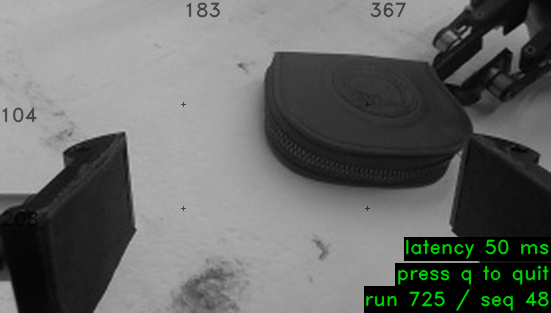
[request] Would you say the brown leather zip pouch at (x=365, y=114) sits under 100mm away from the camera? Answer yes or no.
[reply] No
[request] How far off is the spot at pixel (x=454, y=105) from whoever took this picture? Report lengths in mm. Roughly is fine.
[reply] 243mm
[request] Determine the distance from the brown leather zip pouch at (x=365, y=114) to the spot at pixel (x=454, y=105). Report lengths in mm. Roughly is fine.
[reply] 59mm
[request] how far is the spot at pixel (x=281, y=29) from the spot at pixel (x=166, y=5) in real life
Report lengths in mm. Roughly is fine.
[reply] 87mm
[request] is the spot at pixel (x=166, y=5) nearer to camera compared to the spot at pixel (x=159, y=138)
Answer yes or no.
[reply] No
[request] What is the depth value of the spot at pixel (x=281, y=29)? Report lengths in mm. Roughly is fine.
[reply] 317mm
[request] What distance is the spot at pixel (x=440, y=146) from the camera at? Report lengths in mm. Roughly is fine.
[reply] 215mm
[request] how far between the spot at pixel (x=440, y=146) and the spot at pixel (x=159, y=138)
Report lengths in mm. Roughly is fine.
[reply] 140mm
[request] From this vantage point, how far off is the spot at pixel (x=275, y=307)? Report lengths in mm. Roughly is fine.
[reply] 166mm
